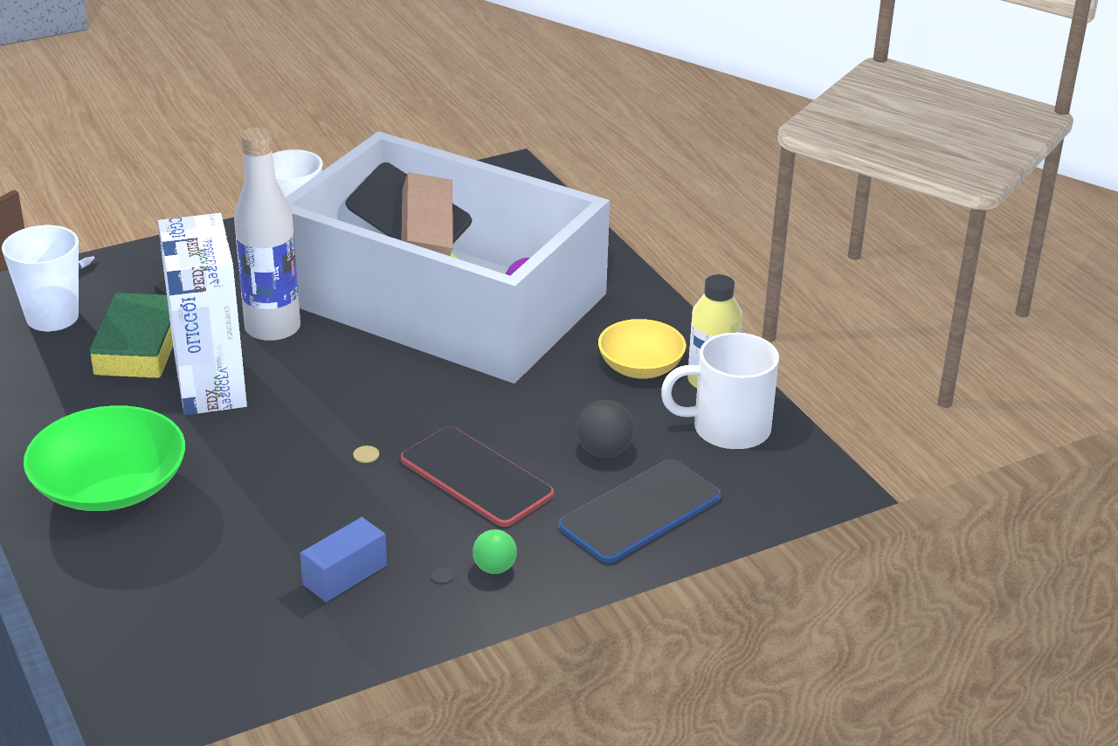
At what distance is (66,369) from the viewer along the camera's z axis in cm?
191.1

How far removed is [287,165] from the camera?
83.86 inches

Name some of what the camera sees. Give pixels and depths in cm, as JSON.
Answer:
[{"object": "ball", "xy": [494, 551], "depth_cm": 164.0}]

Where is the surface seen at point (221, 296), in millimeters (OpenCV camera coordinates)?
(-327, -74, 1782)

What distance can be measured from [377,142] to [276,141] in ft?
7.485

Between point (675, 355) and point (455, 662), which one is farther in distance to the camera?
point (675, 355)

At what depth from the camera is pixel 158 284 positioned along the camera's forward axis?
2030mm

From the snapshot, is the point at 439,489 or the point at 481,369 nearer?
the point at 439,489

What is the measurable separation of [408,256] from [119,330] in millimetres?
313

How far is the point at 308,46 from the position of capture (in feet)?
15.462

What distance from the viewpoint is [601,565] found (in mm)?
1677

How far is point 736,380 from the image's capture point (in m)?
1.774

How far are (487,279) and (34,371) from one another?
48.5cm

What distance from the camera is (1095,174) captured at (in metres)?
4.187

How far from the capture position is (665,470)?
1779mm

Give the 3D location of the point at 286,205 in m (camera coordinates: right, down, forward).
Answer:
(-0.281, -0.173, 1.898)

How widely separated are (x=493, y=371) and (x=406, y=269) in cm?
13.9

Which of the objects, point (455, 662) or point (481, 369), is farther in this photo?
point (481, 369)
